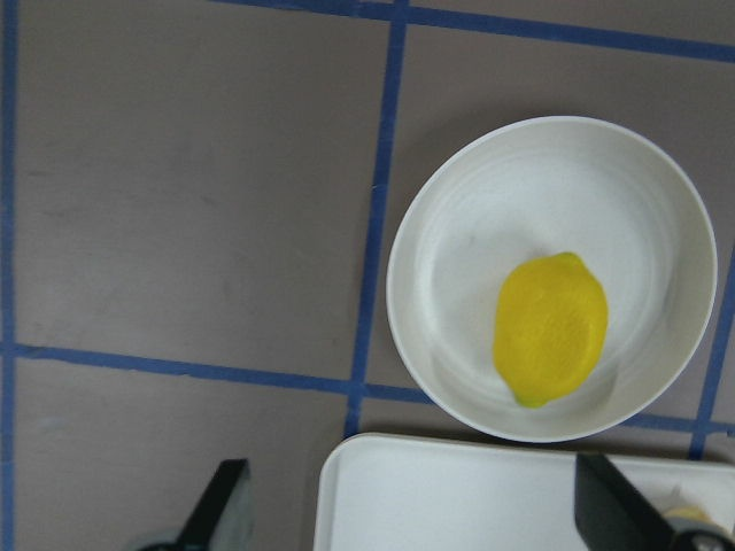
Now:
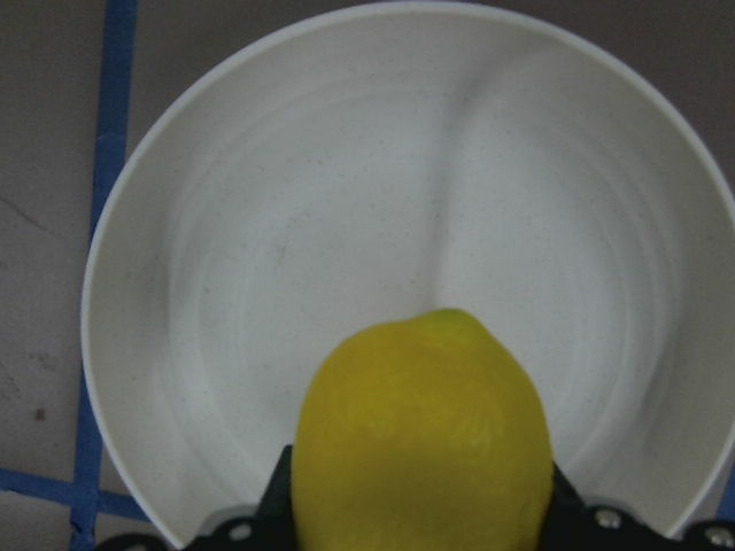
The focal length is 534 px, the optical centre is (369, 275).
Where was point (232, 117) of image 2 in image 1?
[456, 173]
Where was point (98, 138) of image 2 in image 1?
[372, 187]
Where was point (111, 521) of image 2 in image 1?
[370, 401]
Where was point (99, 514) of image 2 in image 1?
[363, 398]
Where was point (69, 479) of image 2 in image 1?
[348, 378]
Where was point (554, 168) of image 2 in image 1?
[609, 185]
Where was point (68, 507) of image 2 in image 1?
[346, 395]
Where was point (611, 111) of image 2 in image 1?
[638, 158]
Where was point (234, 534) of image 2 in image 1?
on the gripper
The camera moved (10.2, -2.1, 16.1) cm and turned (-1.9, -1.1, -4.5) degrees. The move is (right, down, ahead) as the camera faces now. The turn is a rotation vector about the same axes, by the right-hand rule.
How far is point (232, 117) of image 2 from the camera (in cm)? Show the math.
Match in image 1: (456, 173)
Lens distortion: small
Corrected for the turn = (456, 173) rotated by (1.9, 1.1, 4.5) degrees = (476, 162)
Disparity in x = 476 - 232 = 244 px
Pixels from centre = 476 - 369 = 107 px
Depth = (focal length * move right - pixels from centre * move ahead) / disparity = (534 * 10.2 - 107 * 16.1) / 244 = (5446.8 - 1722.7) / 244 = 3724.1 / 244 = 15.3 cm
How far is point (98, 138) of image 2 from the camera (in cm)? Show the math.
Match in image 1: (372, 187)
Lens distortion: small
Corrected for the turn = (372, 187) rotated by (1.9, 1.1, 4.5) degrees = (390, 170)
Disparity in x = 390 - 98 = 292 px
Pixels from centre = 390 - 369 = 21 px
Depth = (focal length * move right - pixels from centre * move ahead) / disparity = (534 * 10.2 - 21 * 16.1) / 292 = (5446.8 - 338.1) / 292 = 5108.7 / 292 = 17.5 cm
